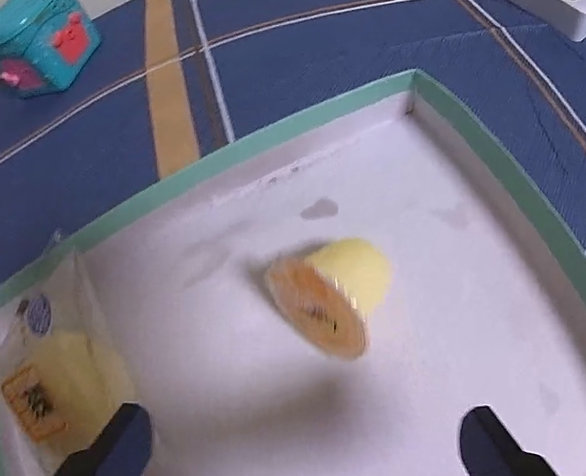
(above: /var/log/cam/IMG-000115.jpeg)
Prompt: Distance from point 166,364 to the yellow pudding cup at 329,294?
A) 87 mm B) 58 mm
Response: A)

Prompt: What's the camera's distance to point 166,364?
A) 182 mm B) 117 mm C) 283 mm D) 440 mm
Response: A)

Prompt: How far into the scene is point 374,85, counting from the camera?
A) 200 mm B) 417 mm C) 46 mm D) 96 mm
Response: A)

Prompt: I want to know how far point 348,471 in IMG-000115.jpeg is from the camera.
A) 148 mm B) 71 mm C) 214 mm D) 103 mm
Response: A)

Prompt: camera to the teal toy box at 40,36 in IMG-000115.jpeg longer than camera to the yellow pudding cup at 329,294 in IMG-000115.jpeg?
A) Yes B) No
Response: A)

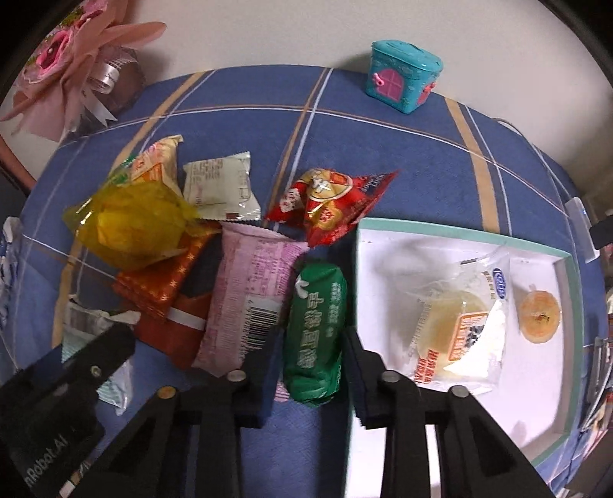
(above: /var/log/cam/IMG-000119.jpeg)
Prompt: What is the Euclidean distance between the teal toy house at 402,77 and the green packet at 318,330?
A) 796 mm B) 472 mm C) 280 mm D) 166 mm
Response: C)

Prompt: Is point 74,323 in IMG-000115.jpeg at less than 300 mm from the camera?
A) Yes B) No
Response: A)

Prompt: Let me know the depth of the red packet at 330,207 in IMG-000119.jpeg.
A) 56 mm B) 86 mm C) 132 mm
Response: C)

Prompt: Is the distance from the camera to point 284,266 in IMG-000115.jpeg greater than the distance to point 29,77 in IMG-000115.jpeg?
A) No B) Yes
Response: A)

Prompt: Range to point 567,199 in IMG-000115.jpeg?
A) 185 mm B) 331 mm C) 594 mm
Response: A)

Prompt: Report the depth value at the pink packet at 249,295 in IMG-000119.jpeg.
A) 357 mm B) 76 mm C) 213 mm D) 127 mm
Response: D)

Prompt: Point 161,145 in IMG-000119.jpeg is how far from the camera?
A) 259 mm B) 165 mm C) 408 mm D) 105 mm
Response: B)

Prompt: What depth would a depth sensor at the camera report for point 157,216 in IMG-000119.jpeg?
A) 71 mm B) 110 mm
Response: B)

